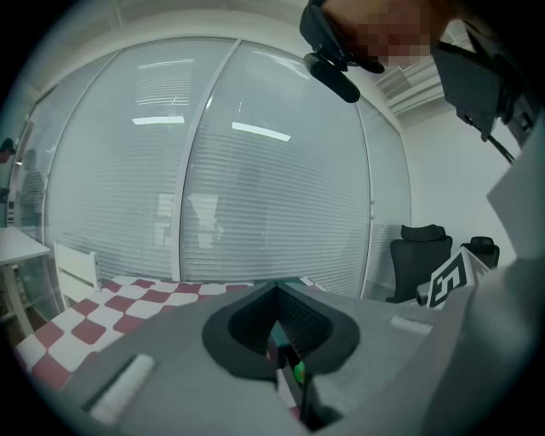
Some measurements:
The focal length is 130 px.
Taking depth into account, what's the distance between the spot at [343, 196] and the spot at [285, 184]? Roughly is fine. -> ~36 centimeters
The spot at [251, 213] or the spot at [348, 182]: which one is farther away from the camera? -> That would be the spot at [348, 182].
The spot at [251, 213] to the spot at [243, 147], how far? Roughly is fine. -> Roughly 28 centimeters.
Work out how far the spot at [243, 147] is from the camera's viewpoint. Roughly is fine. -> 49 centimeters or so.
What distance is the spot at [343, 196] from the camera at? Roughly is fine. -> About 67 centimeters.
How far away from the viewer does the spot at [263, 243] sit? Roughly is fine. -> The spot at [263, 243] sits about 52 centimeters away.
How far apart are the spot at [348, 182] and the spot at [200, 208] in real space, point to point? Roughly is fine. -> roughly 78 centimeters
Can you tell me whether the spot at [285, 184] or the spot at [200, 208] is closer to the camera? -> The spot at [200, 208], I think.
